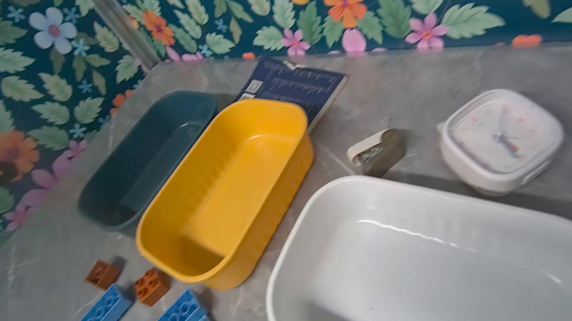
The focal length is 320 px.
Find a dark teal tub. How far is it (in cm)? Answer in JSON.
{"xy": [127, 181], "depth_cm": 55.1}
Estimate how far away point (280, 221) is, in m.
0.407
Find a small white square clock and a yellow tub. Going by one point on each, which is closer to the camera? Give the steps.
Small white square clock: at (500, 135), depth ~ 32.5 cm
Yellow tub: at (216, 211), depth ~ 46.3 cm
Compare the depths: 32.5 < 46.3
Closer to the camera: small white square clock
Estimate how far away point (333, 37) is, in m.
0.569
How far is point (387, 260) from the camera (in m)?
0.333
